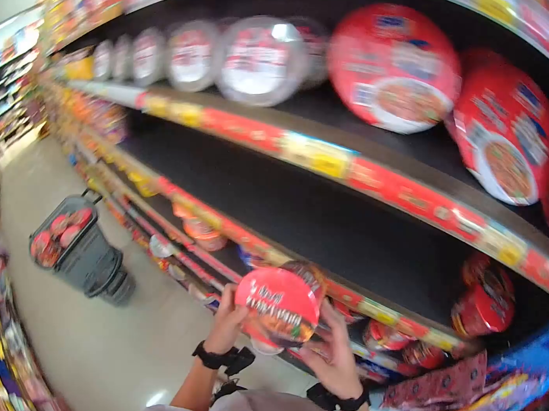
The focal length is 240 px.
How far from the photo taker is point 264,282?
33.5cm

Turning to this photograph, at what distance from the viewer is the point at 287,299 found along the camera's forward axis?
1.047ft

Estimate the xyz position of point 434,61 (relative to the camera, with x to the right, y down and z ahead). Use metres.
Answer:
(0.221, -0.185, 0.224)

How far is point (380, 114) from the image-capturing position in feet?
0.982

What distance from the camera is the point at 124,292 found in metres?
1.243

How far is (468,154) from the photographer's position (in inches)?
9.18

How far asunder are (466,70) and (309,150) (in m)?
0.263

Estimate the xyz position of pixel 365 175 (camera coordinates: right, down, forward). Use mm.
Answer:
(104, -33, 258)

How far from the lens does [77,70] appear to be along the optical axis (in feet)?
1.963

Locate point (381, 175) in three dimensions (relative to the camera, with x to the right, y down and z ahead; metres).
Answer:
(0.121, -0.032, 0.250)

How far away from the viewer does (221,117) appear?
0.333 metres

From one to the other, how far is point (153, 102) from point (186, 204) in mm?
281

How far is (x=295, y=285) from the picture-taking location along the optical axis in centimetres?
31.2

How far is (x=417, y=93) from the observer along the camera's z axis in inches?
10.17
